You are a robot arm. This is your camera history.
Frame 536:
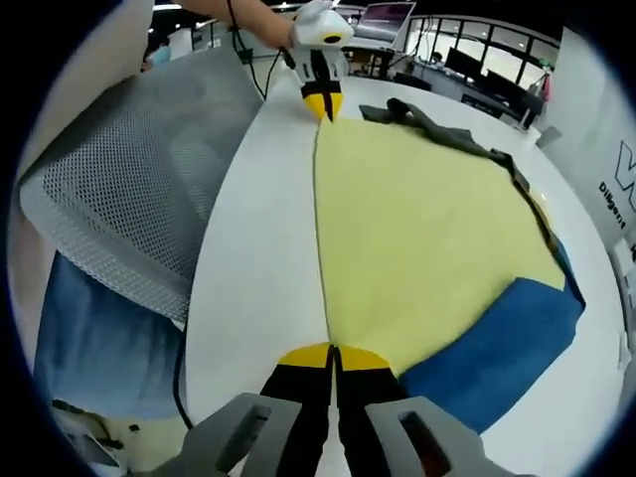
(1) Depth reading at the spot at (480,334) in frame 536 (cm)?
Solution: 12.1 cm
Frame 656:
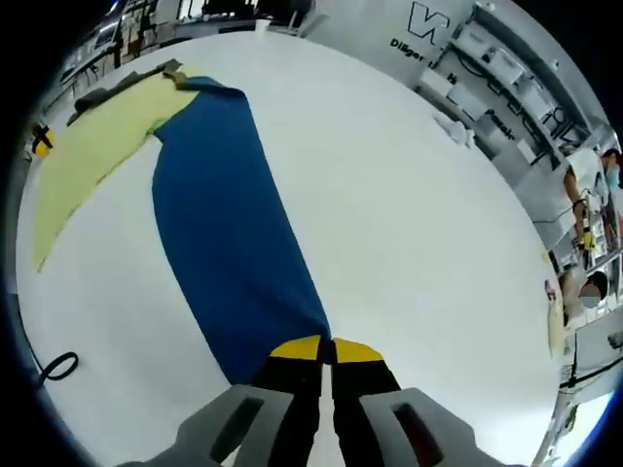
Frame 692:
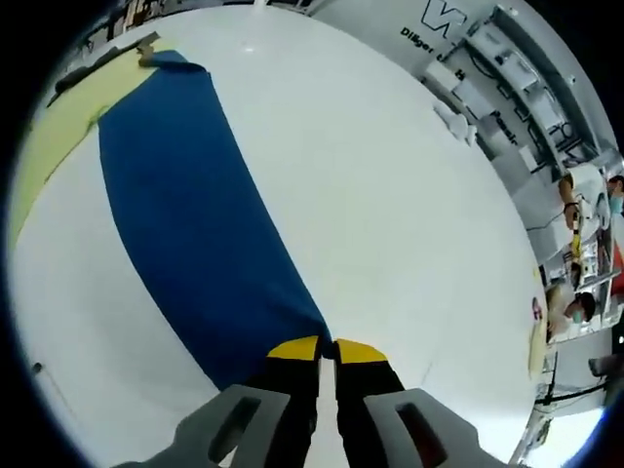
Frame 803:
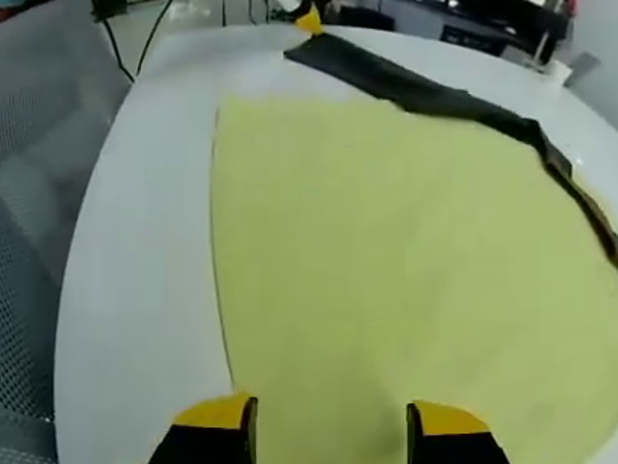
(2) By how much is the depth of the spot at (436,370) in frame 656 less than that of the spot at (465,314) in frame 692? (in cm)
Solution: 5.1 cm
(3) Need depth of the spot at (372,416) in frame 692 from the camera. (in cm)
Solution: 4.4 cm
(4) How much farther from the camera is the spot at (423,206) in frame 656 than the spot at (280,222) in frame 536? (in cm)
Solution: 6.5 cm
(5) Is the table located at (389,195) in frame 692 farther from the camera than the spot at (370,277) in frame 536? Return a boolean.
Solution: True
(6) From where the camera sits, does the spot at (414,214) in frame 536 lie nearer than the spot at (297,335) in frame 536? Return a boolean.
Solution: False
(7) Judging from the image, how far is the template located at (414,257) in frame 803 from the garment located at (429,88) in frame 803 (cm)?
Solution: 26.6 cm
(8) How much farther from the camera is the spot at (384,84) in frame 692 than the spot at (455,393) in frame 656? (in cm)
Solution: 19.2 cm
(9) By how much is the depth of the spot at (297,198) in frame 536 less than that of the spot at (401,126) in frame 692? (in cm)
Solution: 8.4 cm
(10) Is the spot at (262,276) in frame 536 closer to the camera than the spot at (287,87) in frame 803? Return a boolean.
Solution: True
